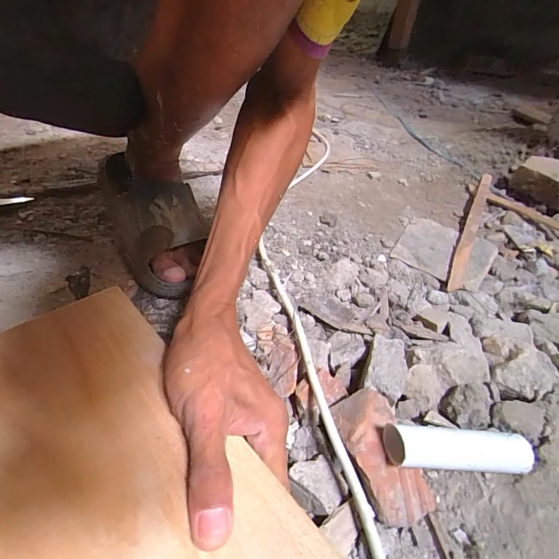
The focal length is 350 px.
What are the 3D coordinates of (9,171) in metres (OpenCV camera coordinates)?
(-0.527, -0.211, 0.678)

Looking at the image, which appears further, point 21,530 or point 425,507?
point 425,507

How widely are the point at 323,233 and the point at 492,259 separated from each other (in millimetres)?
278

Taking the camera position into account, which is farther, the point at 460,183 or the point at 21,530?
the point at 460,183

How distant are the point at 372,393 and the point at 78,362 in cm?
25.2

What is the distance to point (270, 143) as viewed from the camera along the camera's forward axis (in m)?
0.336

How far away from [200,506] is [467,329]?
15.47 inches

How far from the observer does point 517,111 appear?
133.7cm

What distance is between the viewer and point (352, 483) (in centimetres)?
27.6

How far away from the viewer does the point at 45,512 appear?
18.5 cm

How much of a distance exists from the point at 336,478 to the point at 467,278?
370 millimetres

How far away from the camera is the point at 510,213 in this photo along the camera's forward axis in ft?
2.317

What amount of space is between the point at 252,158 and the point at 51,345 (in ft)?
0.756

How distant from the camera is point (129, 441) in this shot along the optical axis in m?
0.217

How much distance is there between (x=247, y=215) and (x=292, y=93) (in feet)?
0.435

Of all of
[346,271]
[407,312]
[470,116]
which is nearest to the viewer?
[407,312]

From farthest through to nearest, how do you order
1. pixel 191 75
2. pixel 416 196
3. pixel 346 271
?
pixel 416 196 > pixel 346 271 > pixel 191 75

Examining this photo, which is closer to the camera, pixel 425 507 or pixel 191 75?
pixel 191 75

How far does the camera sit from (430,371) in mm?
374

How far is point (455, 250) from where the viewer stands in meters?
0.572

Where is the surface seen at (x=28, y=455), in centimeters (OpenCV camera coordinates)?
(-14.8, 10.4, 20.5)

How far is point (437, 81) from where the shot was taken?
5.499ft

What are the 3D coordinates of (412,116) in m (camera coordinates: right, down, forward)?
(0.451, -0.553, 1.177)
